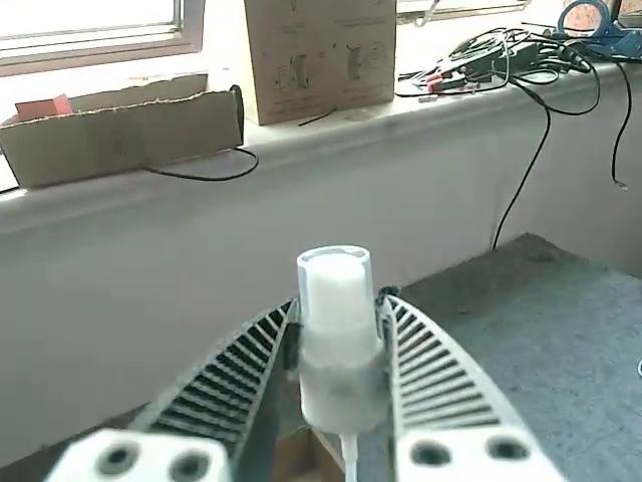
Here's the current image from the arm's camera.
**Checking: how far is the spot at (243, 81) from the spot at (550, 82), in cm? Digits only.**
41.8

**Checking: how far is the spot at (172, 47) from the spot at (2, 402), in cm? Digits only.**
63.0

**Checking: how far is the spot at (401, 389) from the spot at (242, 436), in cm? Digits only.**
3.3

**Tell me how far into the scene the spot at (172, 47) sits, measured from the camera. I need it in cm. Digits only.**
81.1

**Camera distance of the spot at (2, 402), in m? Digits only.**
0.421

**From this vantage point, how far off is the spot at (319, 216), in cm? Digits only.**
53.2

